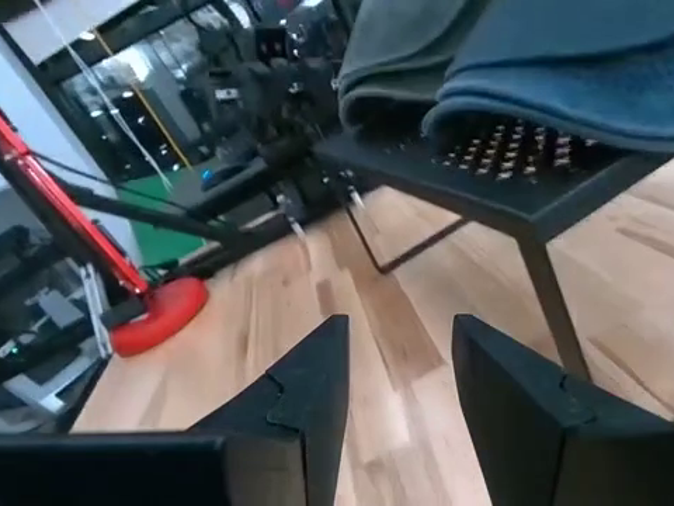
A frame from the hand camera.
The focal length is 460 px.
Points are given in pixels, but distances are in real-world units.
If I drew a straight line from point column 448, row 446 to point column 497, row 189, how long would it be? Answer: about 173 mm
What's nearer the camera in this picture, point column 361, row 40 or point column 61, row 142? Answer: point column 361, row 40
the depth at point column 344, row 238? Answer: about 633 mm
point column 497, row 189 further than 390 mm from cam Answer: nope
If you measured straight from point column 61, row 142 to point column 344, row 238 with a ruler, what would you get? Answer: about 3688 mm
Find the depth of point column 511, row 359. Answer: about 78 mm
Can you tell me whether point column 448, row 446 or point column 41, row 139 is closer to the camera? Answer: point column 448, row 446
